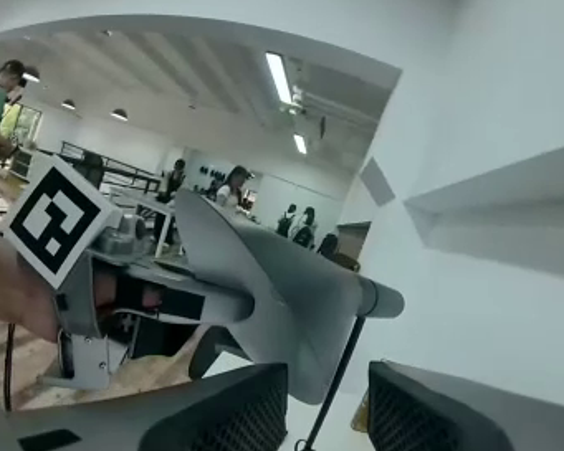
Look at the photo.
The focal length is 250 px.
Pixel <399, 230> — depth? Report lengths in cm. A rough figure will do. 94 cm
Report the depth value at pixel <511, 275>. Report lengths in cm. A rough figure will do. 40 cm
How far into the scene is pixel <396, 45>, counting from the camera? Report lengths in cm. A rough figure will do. 103 cm
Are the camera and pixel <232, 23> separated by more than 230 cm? No
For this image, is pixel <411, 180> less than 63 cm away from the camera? No
